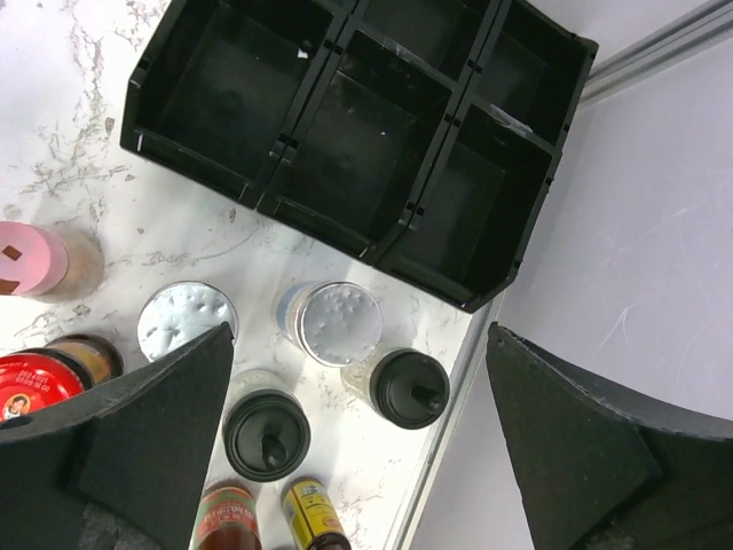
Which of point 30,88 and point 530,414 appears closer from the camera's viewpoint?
point 530,414

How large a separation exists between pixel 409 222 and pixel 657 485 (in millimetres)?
336

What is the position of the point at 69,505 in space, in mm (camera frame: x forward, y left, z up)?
(67, 45, -35)

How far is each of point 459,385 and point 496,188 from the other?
23.0 cm

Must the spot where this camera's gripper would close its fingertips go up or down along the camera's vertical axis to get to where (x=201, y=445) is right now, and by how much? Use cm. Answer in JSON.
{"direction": "down", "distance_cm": 2.5}

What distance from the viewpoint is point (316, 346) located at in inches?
11.43

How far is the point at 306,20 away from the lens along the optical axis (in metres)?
0.394

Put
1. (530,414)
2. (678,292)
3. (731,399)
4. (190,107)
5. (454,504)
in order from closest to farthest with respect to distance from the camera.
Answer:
(530,414)
(731,399)
(678,292)
(190,107)
(454,504)

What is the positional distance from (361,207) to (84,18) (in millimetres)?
294

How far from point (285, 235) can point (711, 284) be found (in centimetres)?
35.4

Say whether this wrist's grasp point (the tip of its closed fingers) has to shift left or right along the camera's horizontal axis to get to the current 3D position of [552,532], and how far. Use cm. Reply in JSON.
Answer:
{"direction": "right", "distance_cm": 4.4}

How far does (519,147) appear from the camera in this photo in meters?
0.447

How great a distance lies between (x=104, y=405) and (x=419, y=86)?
40.2 cm

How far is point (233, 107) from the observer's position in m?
0.420

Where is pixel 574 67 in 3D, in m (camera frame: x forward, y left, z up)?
(0.478, -0.226, 0.225)

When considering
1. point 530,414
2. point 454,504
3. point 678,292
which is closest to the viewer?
point 530,414

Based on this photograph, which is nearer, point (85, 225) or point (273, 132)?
point (85, 225)

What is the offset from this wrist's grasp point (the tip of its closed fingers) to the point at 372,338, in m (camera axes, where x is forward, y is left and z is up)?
(0.154, -0.008, -0.021)

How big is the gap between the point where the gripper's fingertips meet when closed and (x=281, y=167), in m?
0.249

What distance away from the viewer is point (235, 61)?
421 mm

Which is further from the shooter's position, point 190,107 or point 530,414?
point 190,107

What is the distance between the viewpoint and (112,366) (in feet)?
1.165

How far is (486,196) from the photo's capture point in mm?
503

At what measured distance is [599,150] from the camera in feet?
1.662

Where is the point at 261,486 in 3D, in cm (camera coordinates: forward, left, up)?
(42.2, 9.7, -19.9)

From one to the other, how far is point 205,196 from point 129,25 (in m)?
0.163

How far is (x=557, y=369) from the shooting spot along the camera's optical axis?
0.103m
